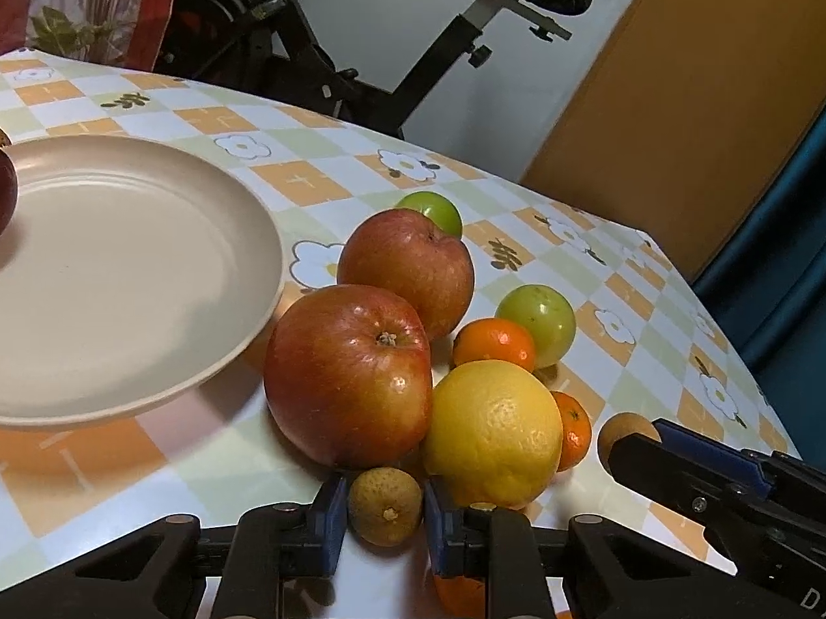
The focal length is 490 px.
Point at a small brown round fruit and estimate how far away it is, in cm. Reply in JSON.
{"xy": [385, 498], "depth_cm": 14.5}
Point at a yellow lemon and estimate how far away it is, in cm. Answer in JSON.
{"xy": [494, 433], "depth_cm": 16.0}
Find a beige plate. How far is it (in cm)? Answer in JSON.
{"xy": [132, 271], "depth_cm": 19.9}
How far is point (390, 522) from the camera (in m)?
0.144
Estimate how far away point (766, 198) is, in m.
0.522
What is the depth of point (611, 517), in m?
0.221
